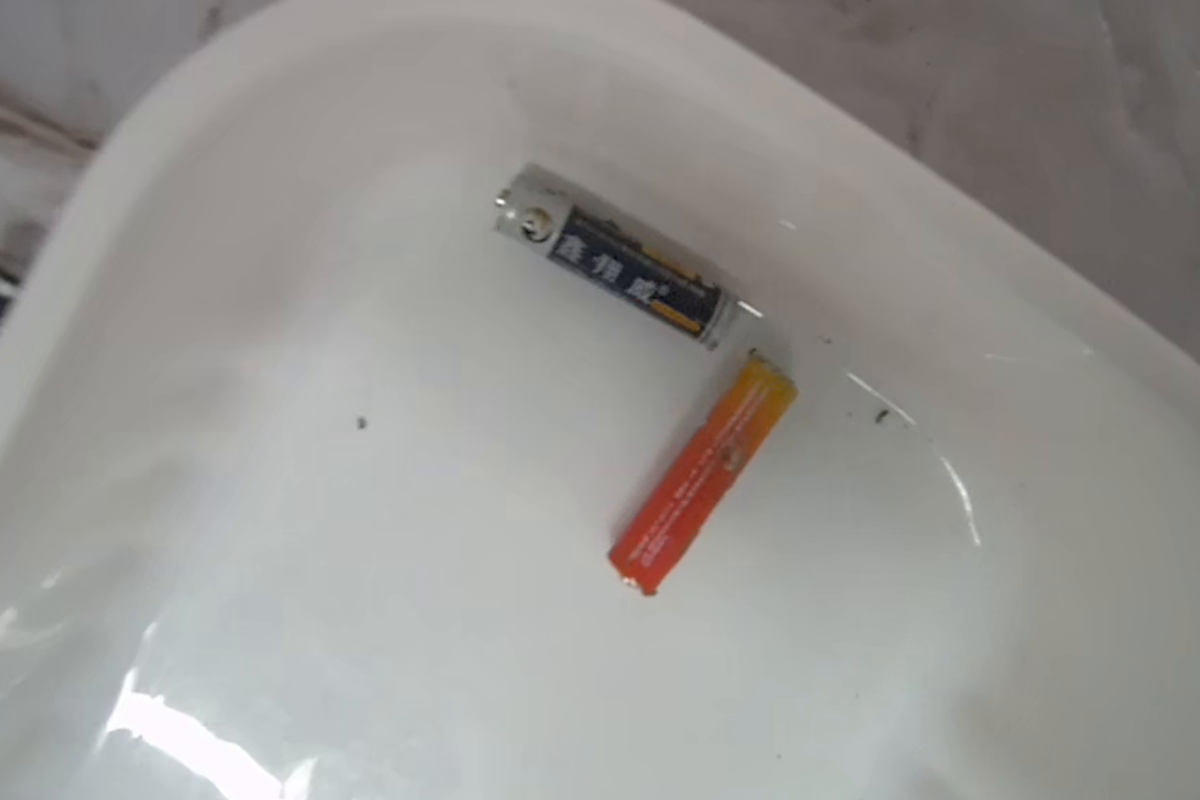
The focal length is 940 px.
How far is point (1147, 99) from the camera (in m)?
0.174
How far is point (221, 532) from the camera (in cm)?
16.2
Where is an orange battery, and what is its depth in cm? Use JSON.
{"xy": [745, 414], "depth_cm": 16.5}
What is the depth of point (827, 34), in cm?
16.6
